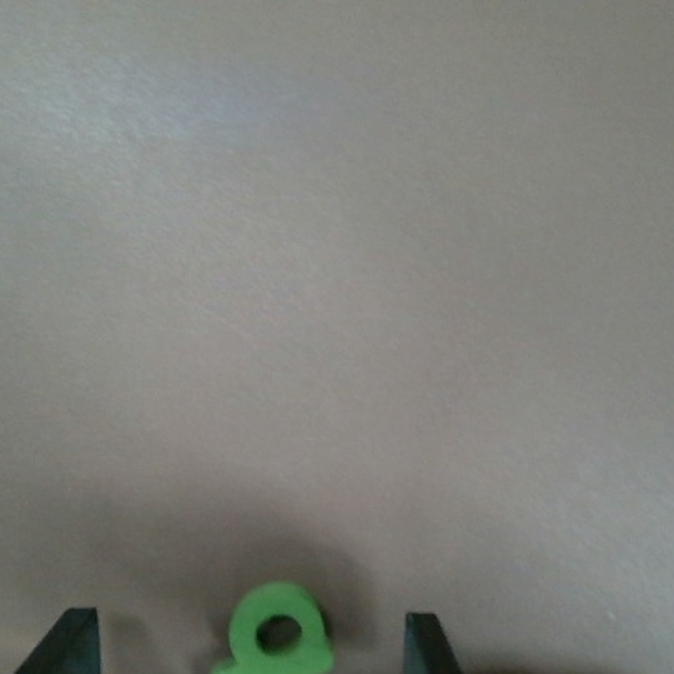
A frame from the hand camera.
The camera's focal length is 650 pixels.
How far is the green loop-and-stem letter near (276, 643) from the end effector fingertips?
The green loop-and-stem letter near (276, 643) sits 6mm from the gripper's fingertips.

